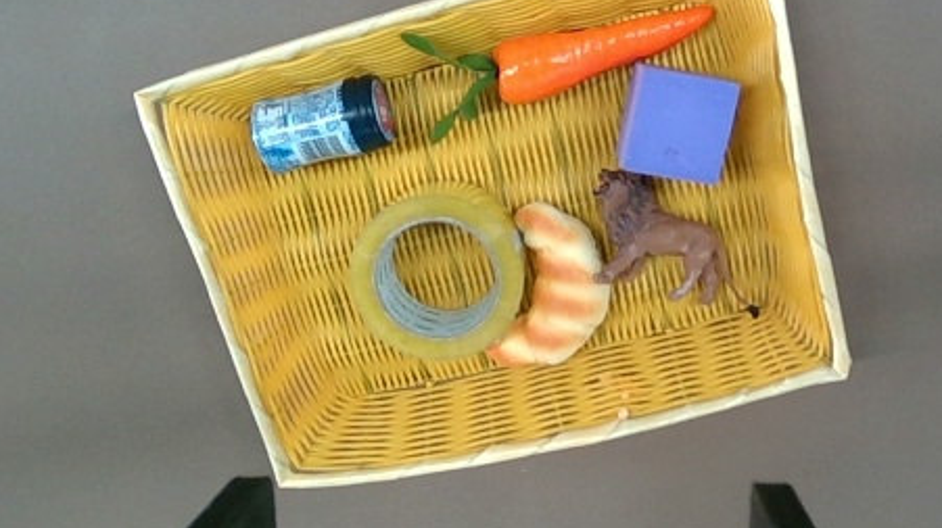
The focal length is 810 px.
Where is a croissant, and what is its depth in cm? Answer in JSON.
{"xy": [571, 303], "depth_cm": 53.3}
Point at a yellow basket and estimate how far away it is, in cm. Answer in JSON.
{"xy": [351, 412], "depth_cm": 58.4}
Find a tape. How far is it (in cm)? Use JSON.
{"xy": [439, 334], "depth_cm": 53.1}
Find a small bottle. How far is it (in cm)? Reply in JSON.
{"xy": [343, 120], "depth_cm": 49.6}
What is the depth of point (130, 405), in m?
0.601
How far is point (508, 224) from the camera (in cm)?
51.8
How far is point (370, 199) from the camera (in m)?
0.558
